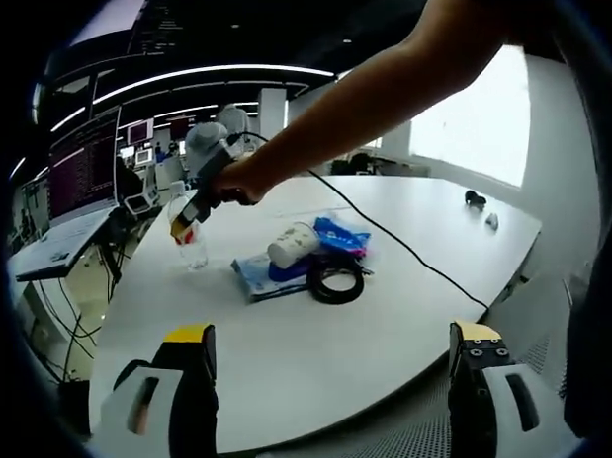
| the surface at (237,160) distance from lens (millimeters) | 290 |
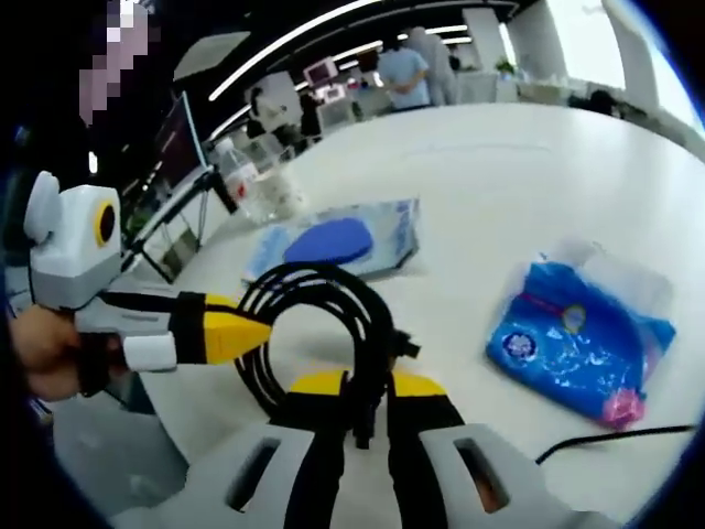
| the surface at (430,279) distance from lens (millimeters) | 188 |
